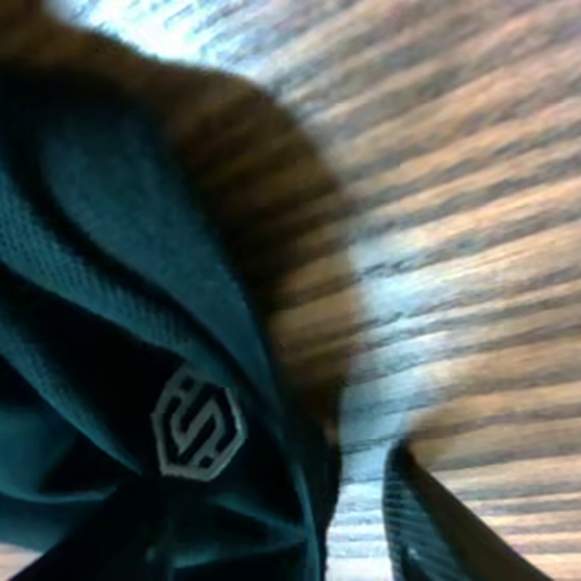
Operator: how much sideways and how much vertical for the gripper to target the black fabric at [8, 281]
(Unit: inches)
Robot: left by 1.6 inches / up by 1.6 inches
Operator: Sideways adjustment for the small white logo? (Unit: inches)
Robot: left by 0.6 inches
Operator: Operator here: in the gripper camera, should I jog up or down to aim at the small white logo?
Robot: up
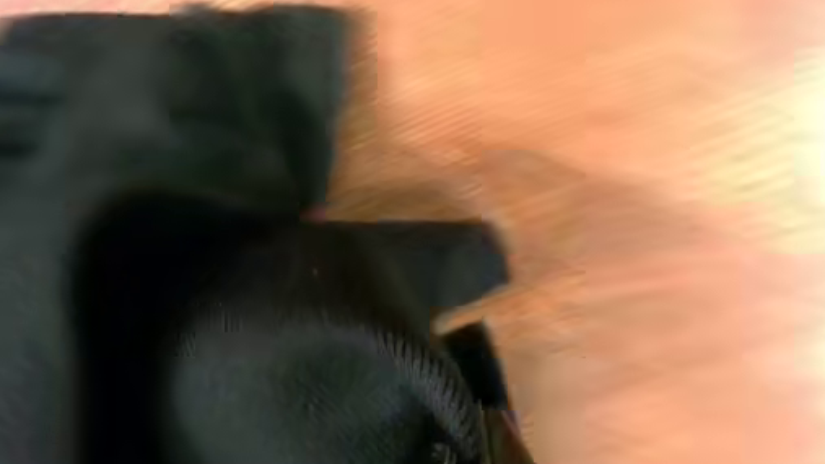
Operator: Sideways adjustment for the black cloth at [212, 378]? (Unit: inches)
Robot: left by 2.7 inches
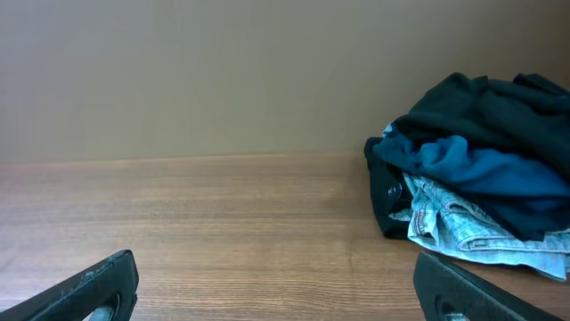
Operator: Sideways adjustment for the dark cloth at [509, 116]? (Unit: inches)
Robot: right by 10.6 inches
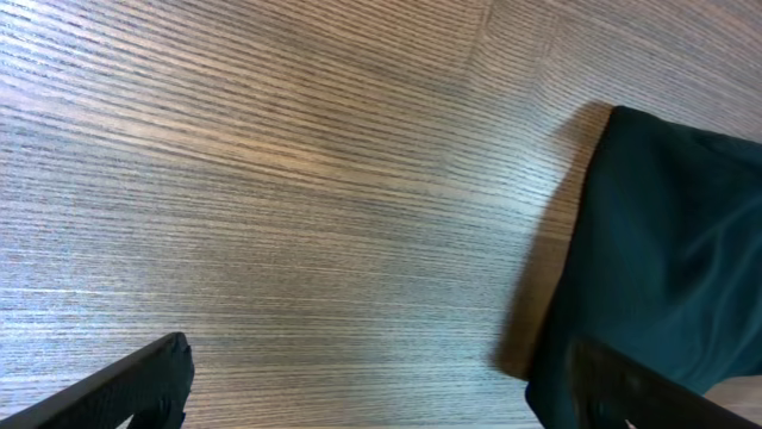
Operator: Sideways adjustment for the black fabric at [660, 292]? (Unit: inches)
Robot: right by 6.6 inches
